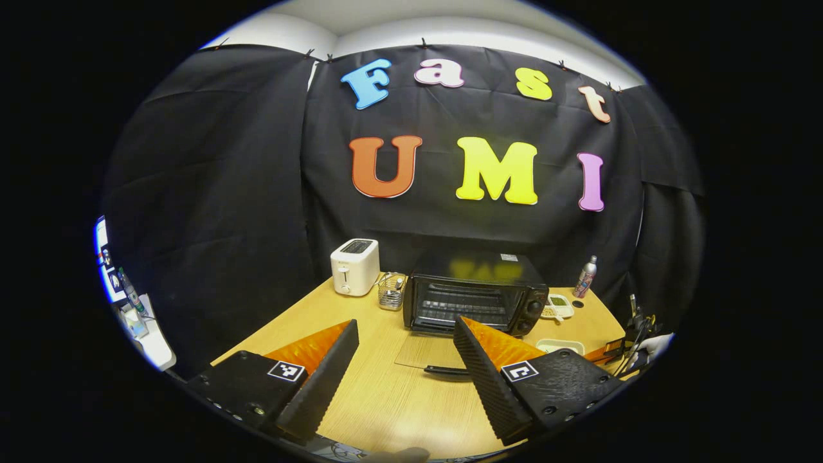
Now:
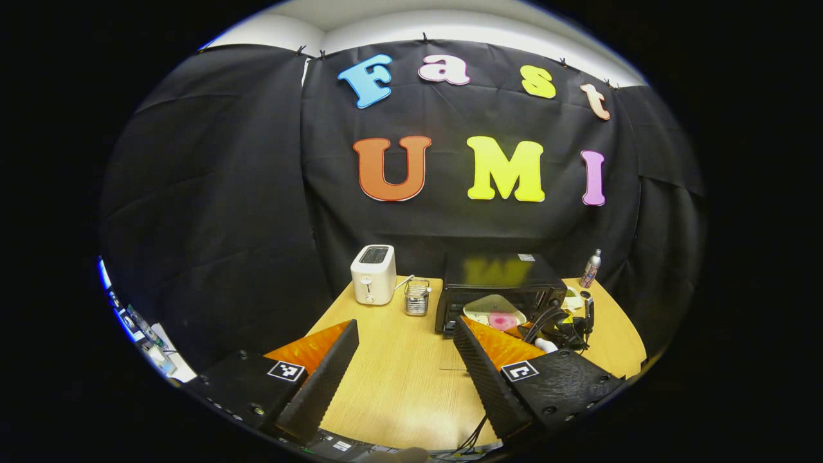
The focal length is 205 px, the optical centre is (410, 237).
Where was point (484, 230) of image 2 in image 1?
[471, 230]
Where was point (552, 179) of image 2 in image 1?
[546, 182]
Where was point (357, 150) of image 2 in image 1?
[353, 148]
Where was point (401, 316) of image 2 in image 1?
[375, 309]
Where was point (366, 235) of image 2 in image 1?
[355, 229]
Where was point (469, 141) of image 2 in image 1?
[460, 142]
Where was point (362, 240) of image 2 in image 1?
[350, 235]
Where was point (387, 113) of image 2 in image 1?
[383, 114]
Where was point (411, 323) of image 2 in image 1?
[384, 317]
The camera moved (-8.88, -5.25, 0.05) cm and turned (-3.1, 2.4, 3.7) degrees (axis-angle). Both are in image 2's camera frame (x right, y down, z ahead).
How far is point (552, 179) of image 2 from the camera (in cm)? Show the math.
In image 1: (546, 182)
Lens distortion: too large to triangulate
Estimated depth ~ 67.3 cm
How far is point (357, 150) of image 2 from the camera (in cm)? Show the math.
In image 1: (353, 148)
Lens distortion: too large to triangulate
Estimated depth ~ 72.9 cm
